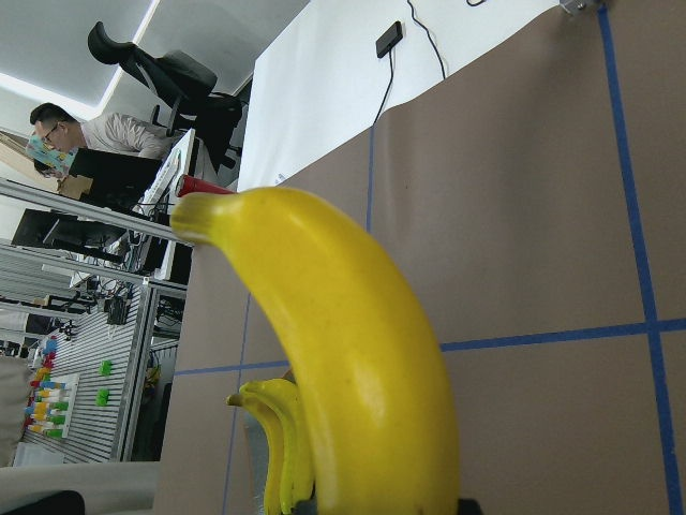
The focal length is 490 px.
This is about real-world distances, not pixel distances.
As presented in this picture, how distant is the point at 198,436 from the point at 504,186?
0.893m

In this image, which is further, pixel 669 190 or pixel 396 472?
pixel 669 190

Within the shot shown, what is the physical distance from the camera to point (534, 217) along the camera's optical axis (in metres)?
0.560

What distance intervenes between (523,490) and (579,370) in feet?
0.441

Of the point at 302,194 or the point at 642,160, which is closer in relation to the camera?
the point at 302,194

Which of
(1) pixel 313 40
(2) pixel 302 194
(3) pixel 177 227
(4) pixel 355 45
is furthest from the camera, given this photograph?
(1) pixel 313 40

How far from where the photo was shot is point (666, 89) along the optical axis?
476 mm

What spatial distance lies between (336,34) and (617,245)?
3.378 feet

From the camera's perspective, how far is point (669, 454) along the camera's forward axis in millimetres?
404

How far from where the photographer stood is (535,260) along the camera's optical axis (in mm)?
546

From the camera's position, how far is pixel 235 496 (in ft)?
3.093

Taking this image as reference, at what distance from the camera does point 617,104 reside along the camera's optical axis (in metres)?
0.511

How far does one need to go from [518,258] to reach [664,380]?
192 millimetres

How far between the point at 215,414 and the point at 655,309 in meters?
0.903

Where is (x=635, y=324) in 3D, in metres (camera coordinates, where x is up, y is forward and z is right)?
(-0.063, 0.449, 0.265)

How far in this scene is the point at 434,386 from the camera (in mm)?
130

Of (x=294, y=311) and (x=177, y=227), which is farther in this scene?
(x=177, y=227)

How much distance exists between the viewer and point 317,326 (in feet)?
0.432

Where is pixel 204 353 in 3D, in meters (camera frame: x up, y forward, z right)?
(-0.241, 1.217, -0.342)

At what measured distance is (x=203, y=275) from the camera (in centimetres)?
135.0

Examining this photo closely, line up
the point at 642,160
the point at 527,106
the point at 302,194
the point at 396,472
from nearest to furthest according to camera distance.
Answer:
the point at 396,472, the point at 302,194, the point at 642,160, the point at 527,106

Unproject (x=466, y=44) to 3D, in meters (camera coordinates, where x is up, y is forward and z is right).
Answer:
(0.377, 0.882, 0.220)

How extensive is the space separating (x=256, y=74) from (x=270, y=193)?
168.2 cm
